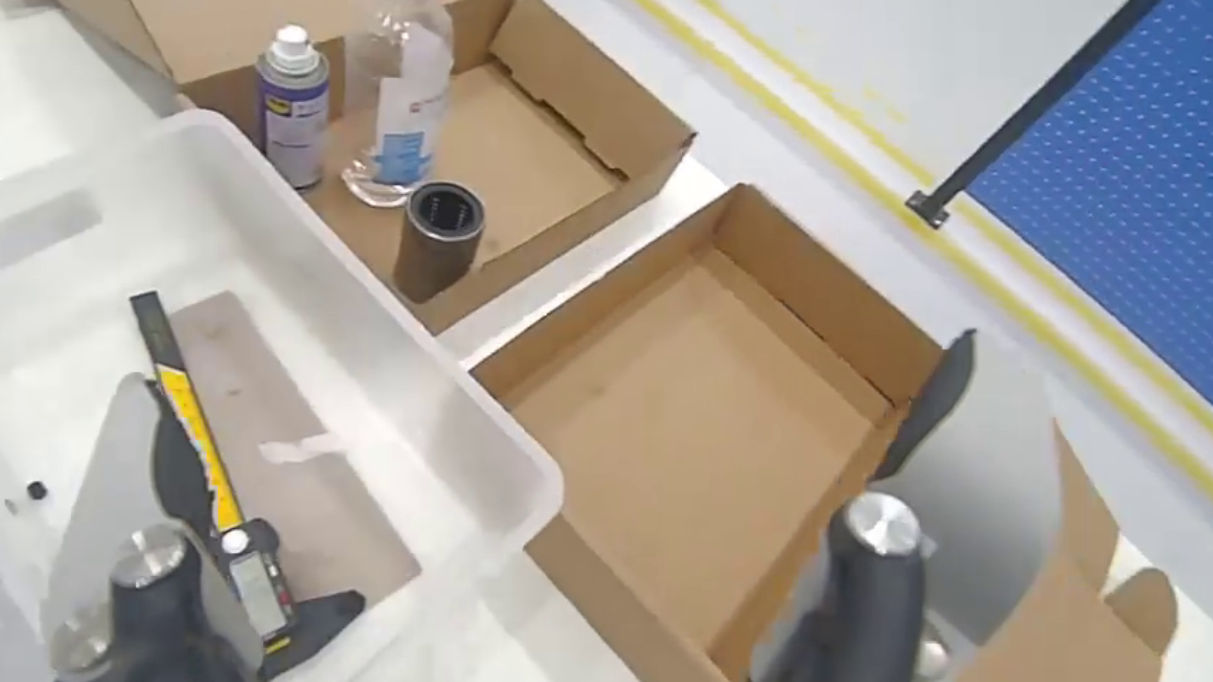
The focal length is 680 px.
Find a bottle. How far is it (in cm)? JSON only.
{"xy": [401, 58], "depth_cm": 39.7}
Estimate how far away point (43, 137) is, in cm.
45.3
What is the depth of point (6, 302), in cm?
36.0
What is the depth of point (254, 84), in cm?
46.3
